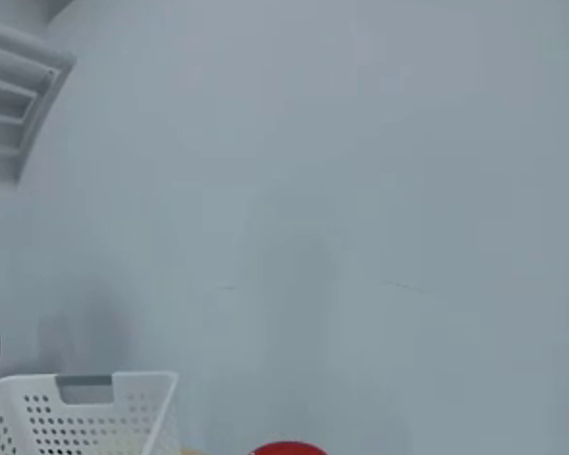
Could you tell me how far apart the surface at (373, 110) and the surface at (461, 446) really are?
0.85 m
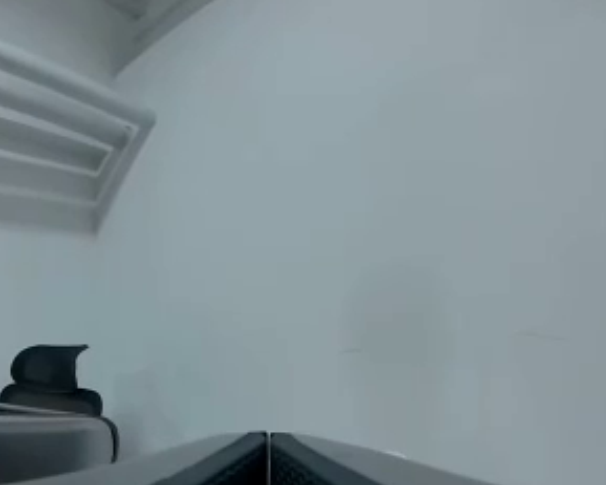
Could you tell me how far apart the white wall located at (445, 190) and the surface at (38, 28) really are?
2.02 m
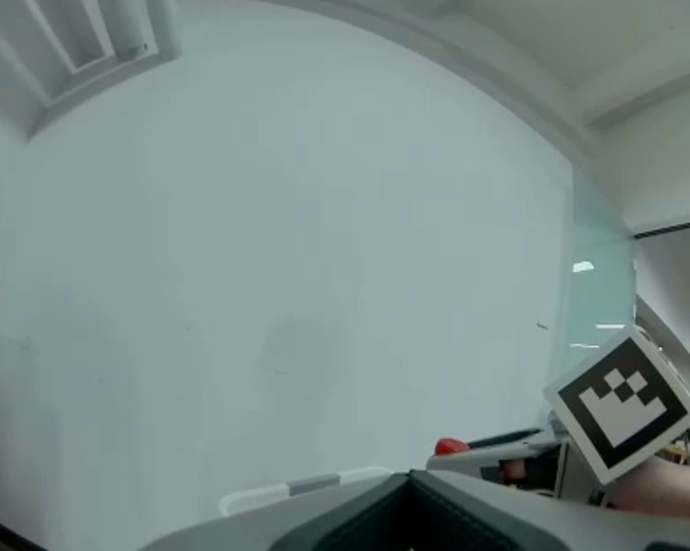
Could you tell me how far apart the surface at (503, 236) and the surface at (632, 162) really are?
1.83 m
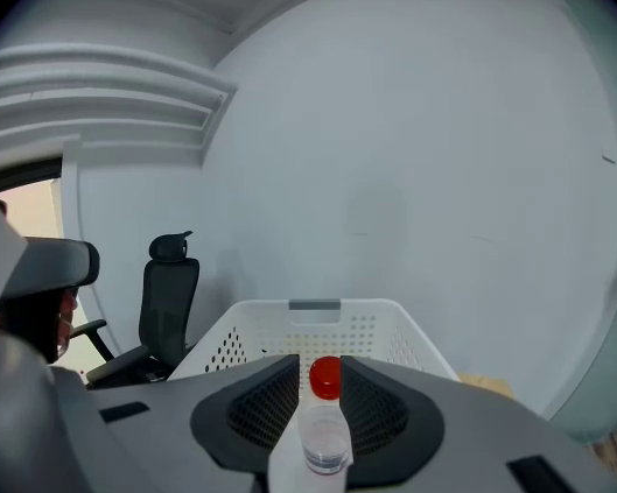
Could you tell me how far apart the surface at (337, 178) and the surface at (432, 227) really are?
0.41 m
